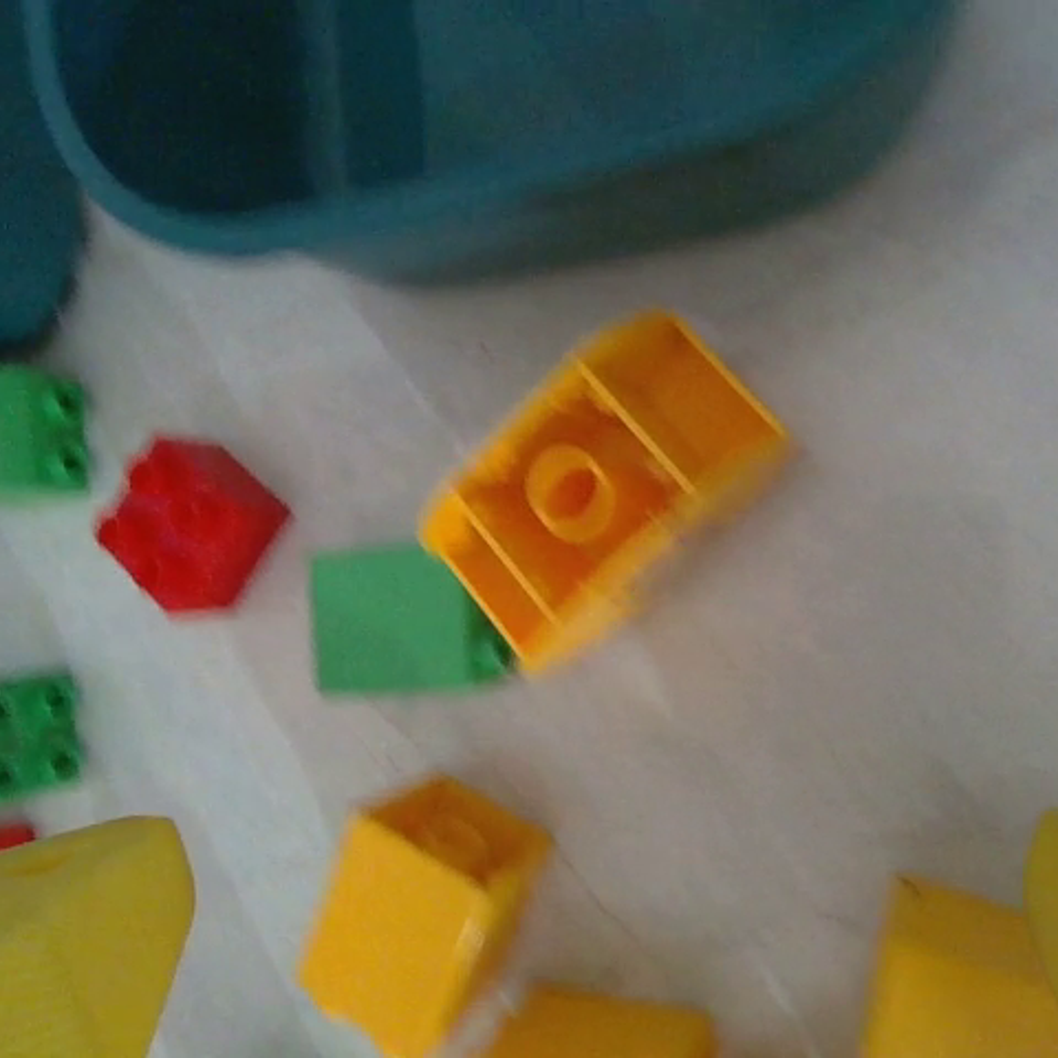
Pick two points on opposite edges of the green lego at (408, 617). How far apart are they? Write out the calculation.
Real size: about 3.0 cm
Opposite edges: (403, 546), (415, 690)
Size in pixels = sqrt((415 - 403)^2 + (690 - 546)^2) = 144 px
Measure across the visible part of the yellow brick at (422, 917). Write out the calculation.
Real size: about 3.8 cm
Opposite edges: (333, 873), (501, 957)
Size in pixels = sqrt((501 - 333)^2 + (957 - 873)^2) = 188 px
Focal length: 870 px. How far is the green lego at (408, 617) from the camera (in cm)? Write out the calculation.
Distance = focal length * real size / size in pixels = 870 * 3.0 / 144 = 18.1 cm
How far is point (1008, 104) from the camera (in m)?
0.157
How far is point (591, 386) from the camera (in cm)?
14.2
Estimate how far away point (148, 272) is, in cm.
22.7
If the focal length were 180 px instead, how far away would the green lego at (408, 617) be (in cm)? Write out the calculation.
Distance = focal length * real size / size in pixels = 180 * 3.0 / 144 = 3.8 cm
